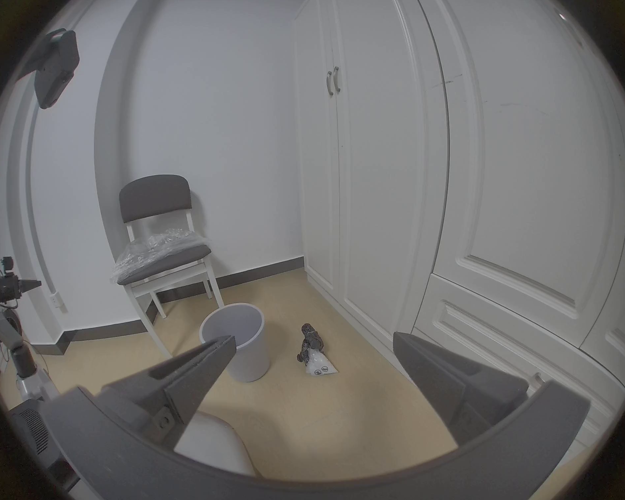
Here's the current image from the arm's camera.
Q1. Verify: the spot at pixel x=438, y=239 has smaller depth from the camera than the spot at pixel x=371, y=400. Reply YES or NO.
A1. YES.

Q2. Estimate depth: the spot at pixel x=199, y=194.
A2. 893 mm.

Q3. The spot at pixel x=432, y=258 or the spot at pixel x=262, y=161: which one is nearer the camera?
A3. The spot at pixel x=432, y=258.

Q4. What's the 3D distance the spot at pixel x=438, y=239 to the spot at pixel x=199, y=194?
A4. 1160 mm.

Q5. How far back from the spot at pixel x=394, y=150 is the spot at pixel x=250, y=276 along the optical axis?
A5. 837 mm.

